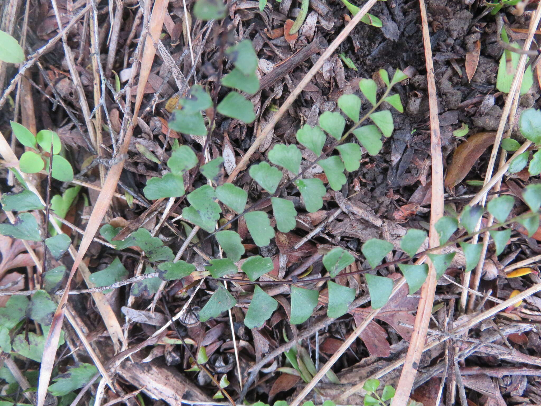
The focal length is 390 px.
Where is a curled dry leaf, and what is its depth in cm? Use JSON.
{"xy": [467, 156], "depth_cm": 11.7}
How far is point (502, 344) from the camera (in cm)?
12.4
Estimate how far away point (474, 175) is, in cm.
12.2
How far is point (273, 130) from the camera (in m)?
0.119
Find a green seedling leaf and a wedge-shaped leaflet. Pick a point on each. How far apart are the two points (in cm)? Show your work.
Green seedling leaf: pixel (72, 379), depth ≈ 11.9 cm
Wedge-shaped leaflet: pixel (260, 308), depth ≈ 10.9 cm
Offset across the image ≈ 6.2 cm
Depth offset = 11.9 - 10.9 = 1.0 cm
Distance = √(offset across the image² + depth offset²) = √(6.2² + 1.0²) = 6.3 cm
